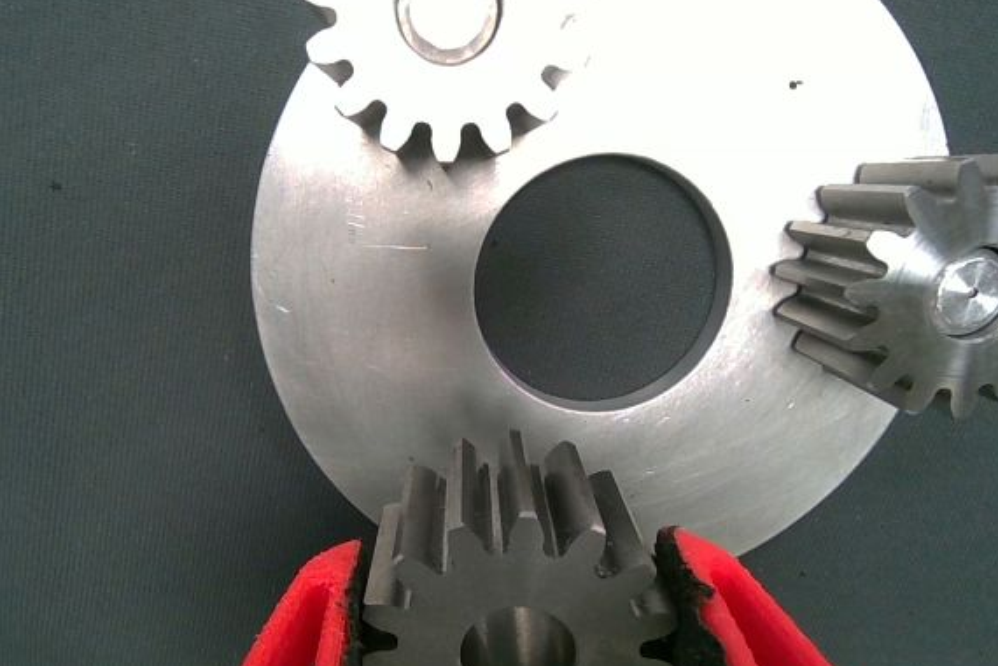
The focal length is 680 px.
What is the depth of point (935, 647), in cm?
16.8
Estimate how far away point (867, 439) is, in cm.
14.3
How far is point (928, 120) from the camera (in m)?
0.125
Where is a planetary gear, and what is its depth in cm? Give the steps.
Position in the image: (449, 41)
Edges: (314, 62), (569, 62)
Span in pixels = 569 - 314 = 255 px
True span: about 3.7 cm
Distance = focal length * true span / span in pixels = 680 * 3.7 / 255 = 9.9 cm
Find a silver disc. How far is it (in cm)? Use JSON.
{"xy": [752, 76], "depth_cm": 12.2}
